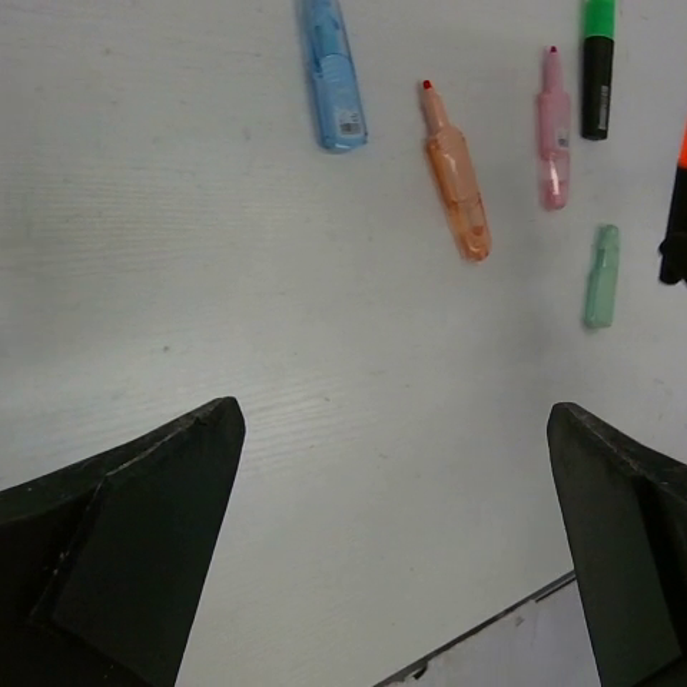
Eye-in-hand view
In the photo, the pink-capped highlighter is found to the right of the gripper.
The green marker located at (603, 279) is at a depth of 458 millimeters.
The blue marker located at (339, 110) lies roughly 217 millimeters from the fingertips.
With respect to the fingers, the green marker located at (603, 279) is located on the right.
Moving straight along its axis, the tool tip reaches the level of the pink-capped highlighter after 313 millimeters.
